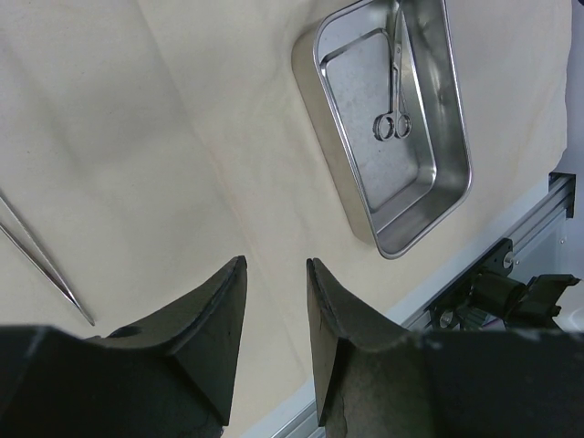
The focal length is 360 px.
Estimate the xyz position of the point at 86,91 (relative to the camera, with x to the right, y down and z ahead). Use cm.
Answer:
(-13.4, -8.6, 23.2)

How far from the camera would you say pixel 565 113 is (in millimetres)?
582

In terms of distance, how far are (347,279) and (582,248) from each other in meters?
0.591

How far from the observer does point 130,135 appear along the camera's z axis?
0.253 meters

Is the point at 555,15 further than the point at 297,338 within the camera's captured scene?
Yes

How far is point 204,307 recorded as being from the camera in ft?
0.297

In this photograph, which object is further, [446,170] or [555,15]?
[555,15]

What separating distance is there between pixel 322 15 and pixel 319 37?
37 mm

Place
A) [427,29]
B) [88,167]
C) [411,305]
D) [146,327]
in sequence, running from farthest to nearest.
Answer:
1. [411,305]
2. [427,29]
3. [88,167]
4. [146,327]

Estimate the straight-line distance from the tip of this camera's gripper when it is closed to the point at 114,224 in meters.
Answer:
0.167

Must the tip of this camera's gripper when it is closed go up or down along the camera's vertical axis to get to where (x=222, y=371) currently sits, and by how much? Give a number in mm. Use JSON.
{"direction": "down", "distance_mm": 22}

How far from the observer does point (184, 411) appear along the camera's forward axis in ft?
0.214

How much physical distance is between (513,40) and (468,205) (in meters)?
0.219

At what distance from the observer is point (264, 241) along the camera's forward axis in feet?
1.092

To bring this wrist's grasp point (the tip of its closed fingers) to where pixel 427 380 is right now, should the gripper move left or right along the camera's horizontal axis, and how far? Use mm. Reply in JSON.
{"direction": "right", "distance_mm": 17}

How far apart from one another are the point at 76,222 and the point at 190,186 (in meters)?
0.084

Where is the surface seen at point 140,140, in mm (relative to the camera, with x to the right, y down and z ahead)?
(-107, -60, 257)

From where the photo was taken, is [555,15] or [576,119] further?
[576,119]

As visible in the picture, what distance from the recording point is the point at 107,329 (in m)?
0.277

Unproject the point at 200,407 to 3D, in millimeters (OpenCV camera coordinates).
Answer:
(-18, 38, 73)

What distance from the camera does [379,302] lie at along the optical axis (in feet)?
1.451

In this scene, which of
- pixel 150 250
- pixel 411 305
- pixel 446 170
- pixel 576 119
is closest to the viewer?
pixel 150 250

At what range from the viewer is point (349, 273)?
0.403 m

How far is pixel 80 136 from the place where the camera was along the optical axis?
0.777 feet

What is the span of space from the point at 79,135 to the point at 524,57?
1.790 ft

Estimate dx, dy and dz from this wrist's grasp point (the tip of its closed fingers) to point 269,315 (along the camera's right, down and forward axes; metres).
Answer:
(-0.015, 0.074, 0.208)

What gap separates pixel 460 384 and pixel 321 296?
7.0cm
